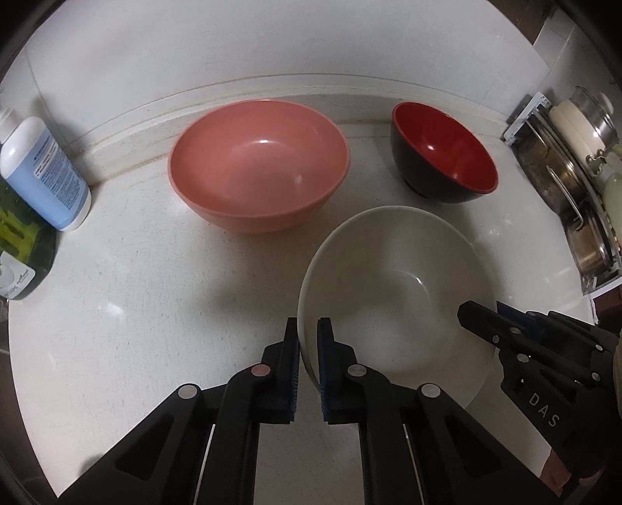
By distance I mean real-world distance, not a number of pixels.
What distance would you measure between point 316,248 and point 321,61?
18.9 cm

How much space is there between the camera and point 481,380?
0.343ft

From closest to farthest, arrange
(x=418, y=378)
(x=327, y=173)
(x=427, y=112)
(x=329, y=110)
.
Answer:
(x=418, y=378) < (x=327, y=173) < (x=427, y=112) < (x=329, y=110)

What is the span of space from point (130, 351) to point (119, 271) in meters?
0.07

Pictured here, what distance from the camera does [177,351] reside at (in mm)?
138

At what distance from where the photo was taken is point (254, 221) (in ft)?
0.43

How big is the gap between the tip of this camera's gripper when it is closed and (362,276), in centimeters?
5.8

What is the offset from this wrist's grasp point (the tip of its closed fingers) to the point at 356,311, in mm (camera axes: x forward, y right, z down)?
(29, 33, -3)

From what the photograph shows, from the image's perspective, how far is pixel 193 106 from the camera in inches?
6.73

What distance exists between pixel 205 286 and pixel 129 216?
107mm

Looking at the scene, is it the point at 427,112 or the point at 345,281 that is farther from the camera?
the point at 427,112

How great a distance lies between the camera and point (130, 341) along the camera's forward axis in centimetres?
13.3

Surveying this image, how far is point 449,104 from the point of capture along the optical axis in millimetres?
248

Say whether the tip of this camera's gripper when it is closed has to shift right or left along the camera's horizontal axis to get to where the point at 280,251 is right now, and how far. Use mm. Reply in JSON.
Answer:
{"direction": "left", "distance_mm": 20}

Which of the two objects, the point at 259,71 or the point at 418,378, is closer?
the point at 418,378

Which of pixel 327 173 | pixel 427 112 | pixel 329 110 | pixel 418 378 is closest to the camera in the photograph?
pixel 418 378

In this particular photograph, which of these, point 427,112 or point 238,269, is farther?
point 427,112

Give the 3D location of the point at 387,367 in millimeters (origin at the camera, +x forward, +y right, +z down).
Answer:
(147, 54, 70)

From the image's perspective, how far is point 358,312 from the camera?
16.0cm

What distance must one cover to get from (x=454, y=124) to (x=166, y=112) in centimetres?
29.6

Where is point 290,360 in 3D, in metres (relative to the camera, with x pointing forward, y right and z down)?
(0.086, -0.007, 0.037)

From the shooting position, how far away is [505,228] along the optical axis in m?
0.23

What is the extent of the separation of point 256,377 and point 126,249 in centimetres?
16.7

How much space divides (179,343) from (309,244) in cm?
12.0

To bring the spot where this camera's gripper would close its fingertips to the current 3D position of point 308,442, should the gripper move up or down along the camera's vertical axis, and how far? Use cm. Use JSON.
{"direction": "down", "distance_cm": 8.4}

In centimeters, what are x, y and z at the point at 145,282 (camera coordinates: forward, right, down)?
(15.2, -12.4, 1.3)

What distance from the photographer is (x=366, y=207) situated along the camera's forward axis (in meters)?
0.20
